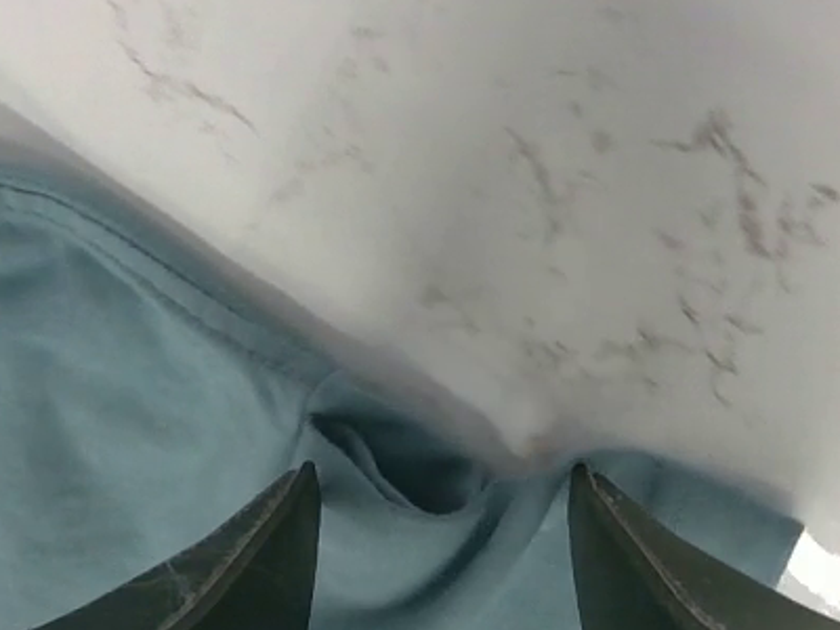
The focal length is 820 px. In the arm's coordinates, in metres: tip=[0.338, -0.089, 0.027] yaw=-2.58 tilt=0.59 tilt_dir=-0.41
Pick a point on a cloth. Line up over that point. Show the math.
Cloth: at (38, 395)
Going straight down, the gripper lands at: (465, 458)
Error right in the image ≈ -0.099 m
Error up in the image ≈ 0.002 m
Image right, in the arm's axes = (cos(yaw), sin(yaw)) = (cos(-2.58), sin(-2.58)) = (-0.846, -0.533)
Image up, in the arm's axes = (-sin(yaw), cos(yaw)) = (0.533, -0.846)
Move = error right × image right + error up × image up = -0.099 × (-0.846, -0.533) + 0.002 × (0.533, -0.846) = (0.085, 0.051) m
New position = tip + move = (0.338, -0.089) + (0.085, 0.051) = (0.423, -0.038) m
Length of the move = √(0.085² + 0.051²) = 0.099 m
Lined up already (within 0.02 m)? 0.099 ≥ 0.02, so no
